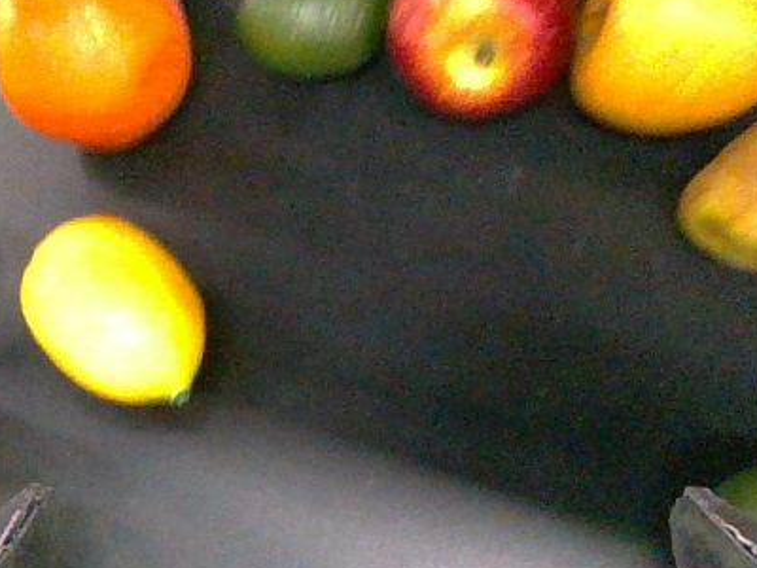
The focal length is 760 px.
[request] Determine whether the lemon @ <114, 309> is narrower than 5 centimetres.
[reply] No.
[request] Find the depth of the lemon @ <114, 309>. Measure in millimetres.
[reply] 286 millimetres.
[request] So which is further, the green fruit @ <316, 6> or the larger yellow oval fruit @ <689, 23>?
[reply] The green fruit.
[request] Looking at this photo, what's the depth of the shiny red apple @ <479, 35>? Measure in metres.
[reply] 0.312 metres.
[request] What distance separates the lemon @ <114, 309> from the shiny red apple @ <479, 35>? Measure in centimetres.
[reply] 18.7 centimetres.
